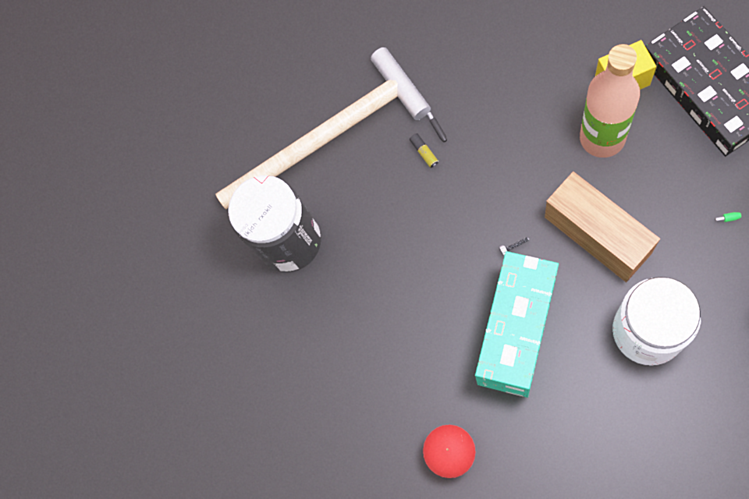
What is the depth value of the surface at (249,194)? 1.137m
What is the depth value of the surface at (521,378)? 1.097m
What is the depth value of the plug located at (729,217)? 1.192m
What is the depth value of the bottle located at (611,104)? 1.100m
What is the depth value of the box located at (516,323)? 1.114m
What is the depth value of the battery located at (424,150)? 1.268m
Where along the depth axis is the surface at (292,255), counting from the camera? 1.194m
